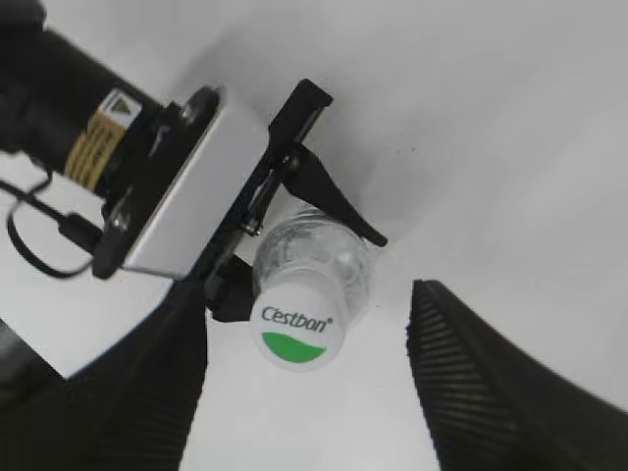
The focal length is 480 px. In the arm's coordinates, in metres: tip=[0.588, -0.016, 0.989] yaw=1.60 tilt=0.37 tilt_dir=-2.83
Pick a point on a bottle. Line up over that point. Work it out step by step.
Bottle: at (312, 265)
Going straight down, the gripper lands at: (321, 286)
Gap right in the picture ≈ -0.004 m
Gap up in the picture ≈ 0.005 m
Picture right, in the arm's axes = (cos(yaw), sin(yaw)) = (cos(1.60), sin(1.60)) = (-0.029, 1.000)
Picture up, in the arm's axes = (-sin(yaw), cos(yaw)) = (-1.000, -0.029)
Move = gap right × picture right + gap up × picture up = -0.004 × (-0.029, 1.000) + 0.005 × (-1.000, -0.029) = (-0.005, -0.004) m
Target = tip + move = (0.588, -0.016) + (-0.005, -0.004) = (0.583, -0.020) m
Length of the move = √((-0.005)² + (-0.004)²) = 0.006 m
Lined up to begin with (within 0.02 m)? 0.006 < 0.02, so yes
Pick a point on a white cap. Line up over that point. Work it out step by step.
White cap: at (299, 314)
Going straight down, the gripper lands at: (321, 286)
Gap right in the picture ≈ -0.006 m
Gap up in the picture ≈ -0.008 m
Picture right, in the arm's axes = (cos(yaw), sin(yaw)) = (cos(1.60), sin(1.60)) = (-0.029, 1.000)
Picture up, in the arm's axes = (-sin(yaw), cos(yaw)) = (-1.000, -0.029)
Move = gap right × picture right + gap up × picture up = -0.006 × (-0.029, 1.000) + (-0.008) × (-1.000, -0.029) = (0.008, -0.006) m
Target = tip + move = (0.588, -0.016) + (0.008, -0.006) = (0.596, -0.022) m
Length of the move = √(0.008² + (-0.006)²) = 0.010 m
Lined up to begin with (within 0.02 m)? 0.010 < 0.02, so yes
